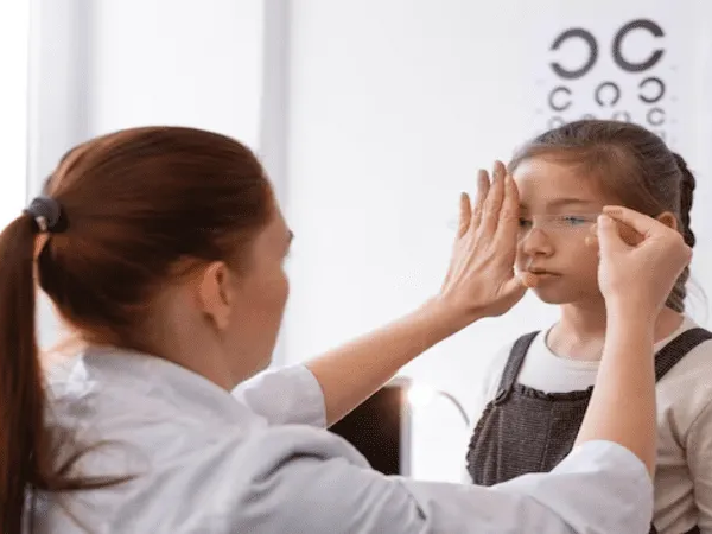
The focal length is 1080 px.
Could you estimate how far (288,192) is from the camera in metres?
2.25

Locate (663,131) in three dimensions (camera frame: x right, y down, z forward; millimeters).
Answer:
(504, -222, 1764)

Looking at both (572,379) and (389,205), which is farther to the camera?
(389,205)

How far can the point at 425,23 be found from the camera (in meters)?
2.06

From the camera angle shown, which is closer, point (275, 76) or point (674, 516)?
point (674, 516)

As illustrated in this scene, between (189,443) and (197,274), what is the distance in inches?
5.8

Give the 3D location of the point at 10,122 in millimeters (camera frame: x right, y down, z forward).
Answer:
(-733, -306, 2300)

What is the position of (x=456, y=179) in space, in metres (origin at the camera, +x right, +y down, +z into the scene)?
(0.19, -0.16, 2.00)

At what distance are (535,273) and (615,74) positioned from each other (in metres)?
0.76

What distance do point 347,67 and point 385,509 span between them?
1.51m

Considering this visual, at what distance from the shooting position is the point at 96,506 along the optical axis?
774 millimetres

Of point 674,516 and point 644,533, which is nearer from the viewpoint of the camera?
point 644,533

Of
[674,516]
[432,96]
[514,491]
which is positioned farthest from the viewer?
[432,96]

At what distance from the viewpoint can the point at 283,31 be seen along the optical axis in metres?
2.24

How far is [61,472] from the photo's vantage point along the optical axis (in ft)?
2.59

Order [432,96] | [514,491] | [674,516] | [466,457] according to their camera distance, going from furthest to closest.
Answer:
[432,96] > [466,457] > [674,516] > [514,491]

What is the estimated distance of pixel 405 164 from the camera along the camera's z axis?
2.08m

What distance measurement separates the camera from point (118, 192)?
0.81 m

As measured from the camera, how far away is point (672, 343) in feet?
3.86

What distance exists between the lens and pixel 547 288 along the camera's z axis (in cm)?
120

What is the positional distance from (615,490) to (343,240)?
1.36m

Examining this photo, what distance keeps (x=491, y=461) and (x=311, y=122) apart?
110 cm

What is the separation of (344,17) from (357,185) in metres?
0.34
